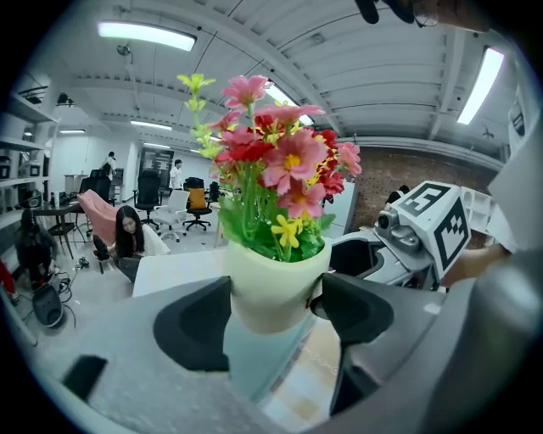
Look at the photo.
Tell me the distance from the viewpoint to point <379, 169>. [cm]
Close to 229 centimetres.
camera to point <339, 141> distance pls
[cm]
It's 254 centimetres away.
For point <191, 230> and point <174, 243>, how much farther from the camera is the first (cm)?
The gap is 70 centimetres.
Which is at less depth: point <348, 185> or point <203, 197>?
Closer: point <348, 185>
Depth to point <357, 180>, please. [cm]
Somewhere near 267 centimetres.
In the actual world, point <357, 180> is how far from point <174, 243> (cm)?
I'd say 393 centimetres.
